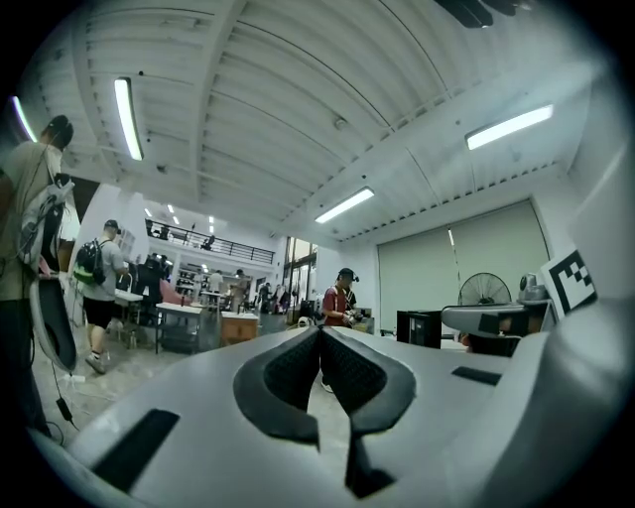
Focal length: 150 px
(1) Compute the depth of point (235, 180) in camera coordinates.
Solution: Around 84.4 inches.
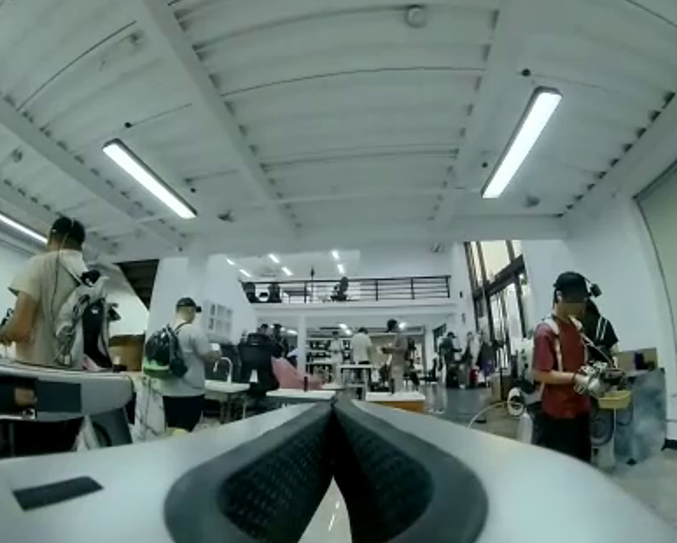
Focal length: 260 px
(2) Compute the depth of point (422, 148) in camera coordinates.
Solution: Around 84.3 inches.
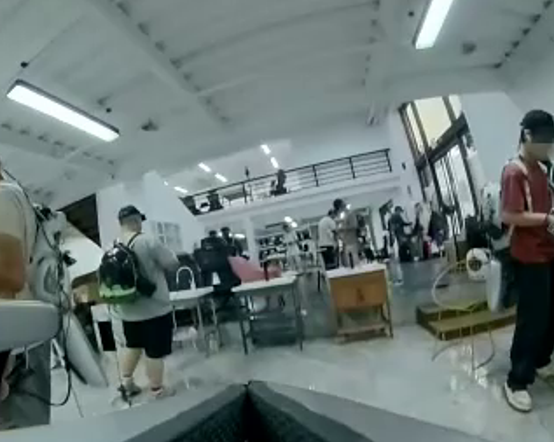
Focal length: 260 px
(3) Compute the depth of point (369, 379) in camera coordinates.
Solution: Around 68.0 inches.
